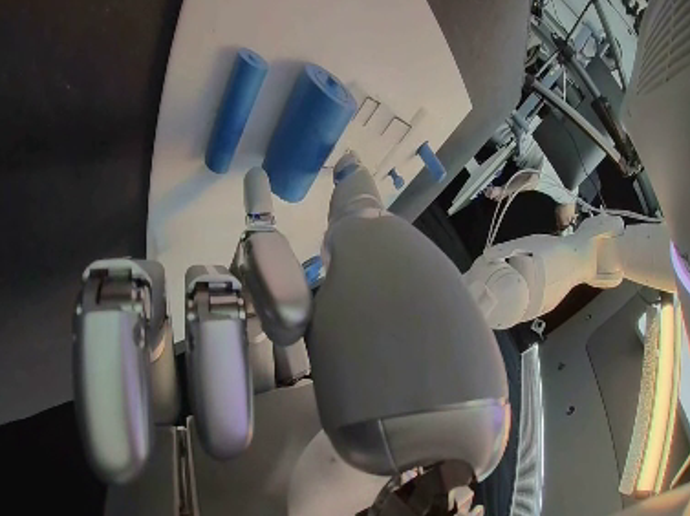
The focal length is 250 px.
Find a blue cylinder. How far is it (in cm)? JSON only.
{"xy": [246, 77], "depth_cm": 8.9}
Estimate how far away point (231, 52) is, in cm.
9.0
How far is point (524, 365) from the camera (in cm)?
222.4
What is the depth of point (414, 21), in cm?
13.0
